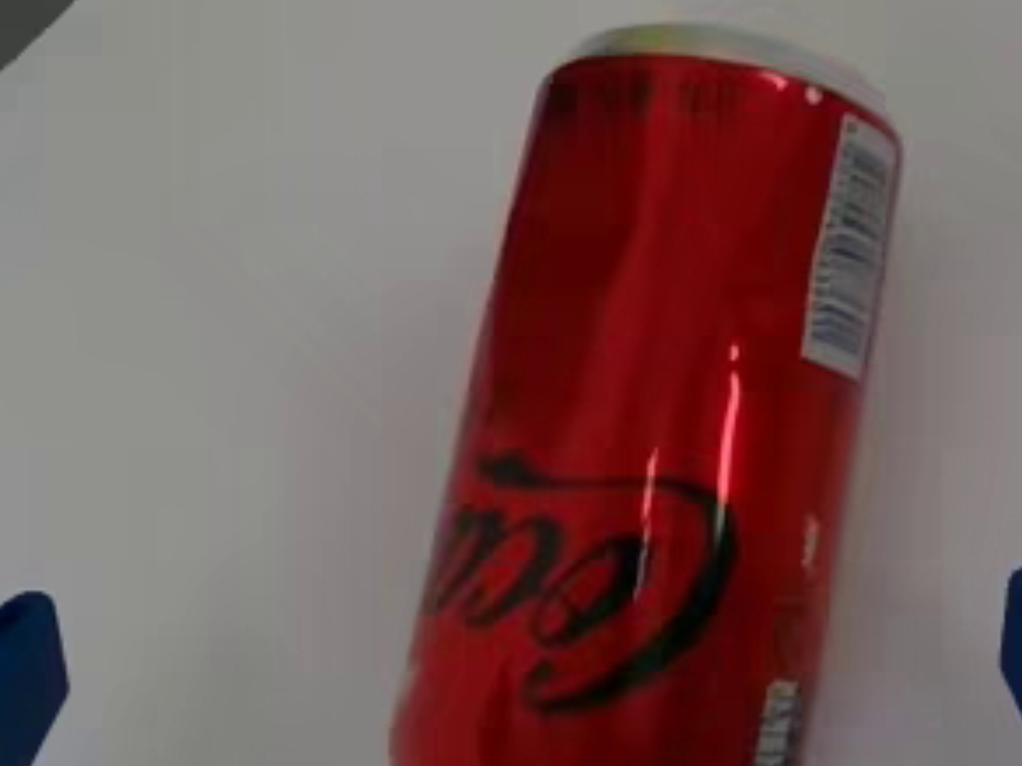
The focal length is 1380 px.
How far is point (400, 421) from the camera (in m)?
0.231
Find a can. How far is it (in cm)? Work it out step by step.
Pixel: (649, 466)
Opposite edges: (464, 418), (843, 501)
Size in the image = sqrt((843 - 464)^2 + (501 - 418)^2) = 388 px
Actual size: about 4.9 cm
Depth = focal length * actual size / size in the image = 1380 * 4.9 / 388 = 17.4 cm
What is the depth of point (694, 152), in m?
0.170
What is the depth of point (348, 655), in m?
0.221
